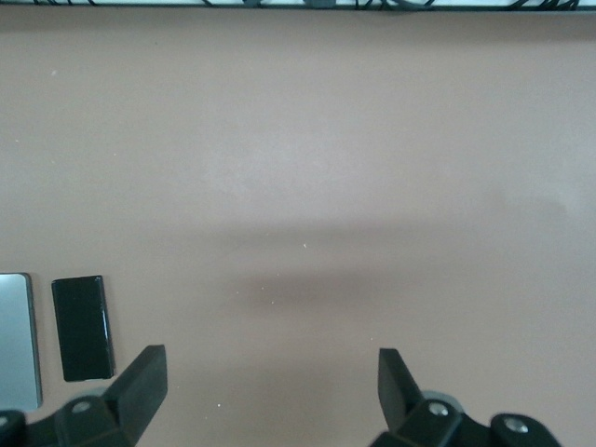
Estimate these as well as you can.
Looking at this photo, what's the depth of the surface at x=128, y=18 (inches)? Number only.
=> 20.0
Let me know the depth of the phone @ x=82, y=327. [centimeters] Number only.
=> 53.6
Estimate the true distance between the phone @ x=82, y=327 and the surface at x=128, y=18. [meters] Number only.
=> 0.457
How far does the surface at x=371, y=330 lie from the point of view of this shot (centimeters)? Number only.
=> 55.2
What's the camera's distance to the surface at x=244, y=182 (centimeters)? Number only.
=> 53.0
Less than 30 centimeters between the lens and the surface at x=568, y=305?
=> no
